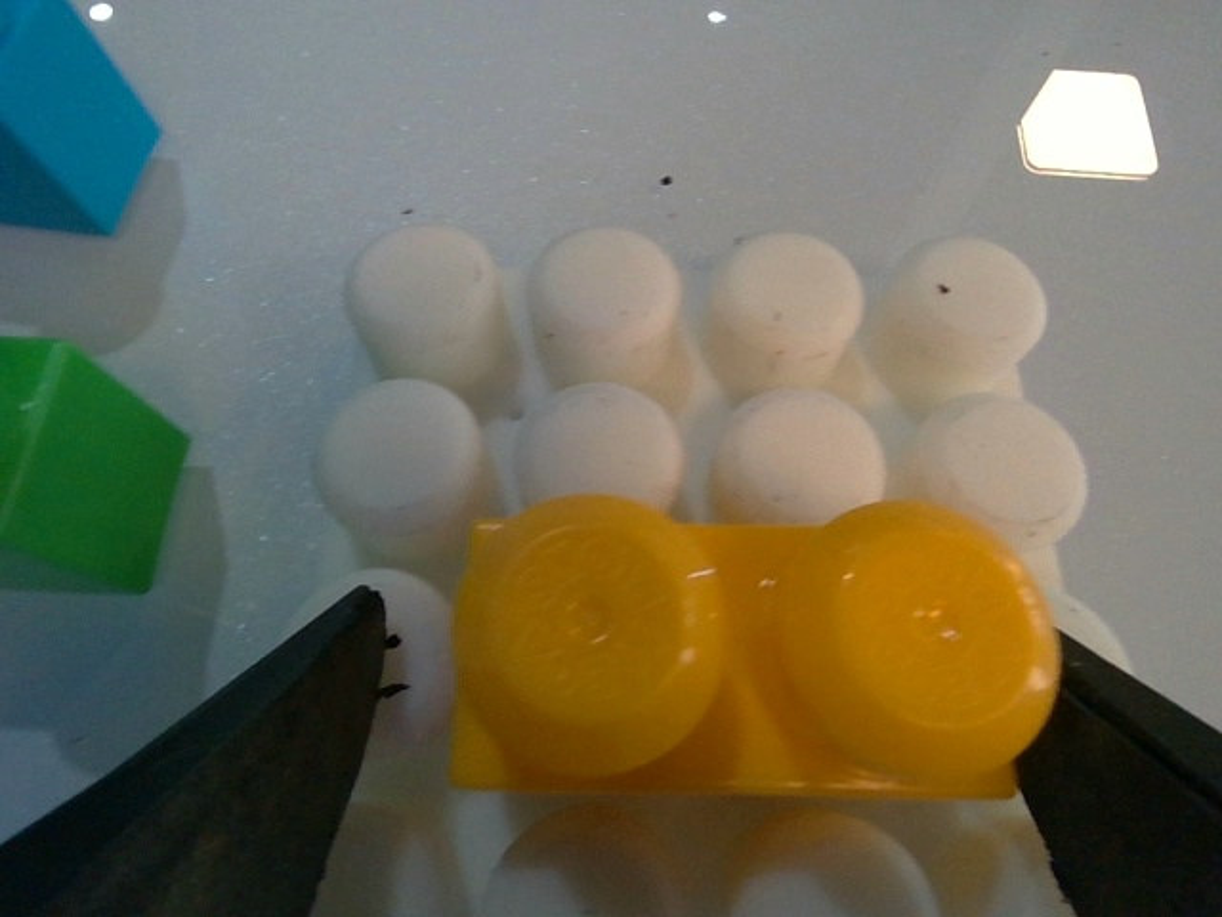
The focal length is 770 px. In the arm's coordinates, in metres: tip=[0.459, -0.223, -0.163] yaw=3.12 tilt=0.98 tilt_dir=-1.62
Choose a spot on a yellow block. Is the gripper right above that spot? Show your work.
Yellow block: pixel (745, 652)
Where the gripper would land: (675, 628)
Gap right in the picture ~ 0.006 m
Gap up in the picture ~ -0.007 m
Picture right, in the arm's axes = (cos(yaw), sin(yaw)) = (cos(3.12), sin(3.12)) = (-1.000, 0.022)
Picture up, in the arm's axes = (-sin(yaw), cos(yaw)) = (-0.022, -1.000)
Move = gap right * picture right + gap up * picture up = 0.006 * (-1.000, 0.022) + (-0.007) * (-0.022, -1.000) = (-0.006, 0.007) m
Goal = tip + move = (0.459, -0.223) + (-0.006, 0.007) = (0.453, -0.216) m
Distance to move = sqrt((-0.006)**2 + 0.007**2) = 0.009 m
Lined up (within 0.02 m)? 0.009 < 0.02, so yes
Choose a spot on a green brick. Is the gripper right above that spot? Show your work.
Green brick: pixel (77, 469)
Where the gripper would land: (675, 628)
Gap right in the picture ~ -0.090 m
Gap up in the picture ~ 0.023 m
Picture right, in the arm's axes = (cos(yaw), sin(yaw)) = (cos(3.12), sin(3.12)) = (-1.000, 0.022)
Picture up, in the arm's axes = (-sin(yaw), cos(yaw)) = (-0.022, -1.000)
Move = gap right * picture right + gap up * picture up = -0.090 * (-1.000, 0.022) + 0.023 * (-0.022, -1.000) = (0.089, -0.025) m
Goal = tip + move = (0.459, -0.223) + (0.089, -0.025) = (0.548, -0.248) m
Distance to move = sqrt(0.089**2 + (-0.025)**2) = 0.092 m
Lined up (within 0.02 m)? 0.092 >= 0.02, so no
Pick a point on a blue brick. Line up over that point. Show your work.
Blue brick: pixel (67, 115)
Where the gripper would land: (675, 628)
Gap right in the picture ~ -0.117 m
Gap up in the picture ~ 0.100 m
Picture right, in the arm's axes = (cos(yaw), sin(yaw)) = (cos(3.12), sin(3.12)) = (-1.000, 0.022)
Picture up, in the arm's axes = (-sin(yaw), cos(yaw)) = (-0.022, -1.000)
Move = gap right * picture right + gap up * picture up = -0.117 * (-1.000, 0.022) + 0.100 * (-0.022, -1.000) = (0.115, -0.103) m
Goal = tip + move = (0.459, -0.223) + (0.115, -0.103) = (0.574, -0.326) m
Distance to move = sqrt(0.115**2 + (-0.103)**2) = 0.154 m
Lined up before the move (within 0.02 m)? 0.154 >= 0.02, so no
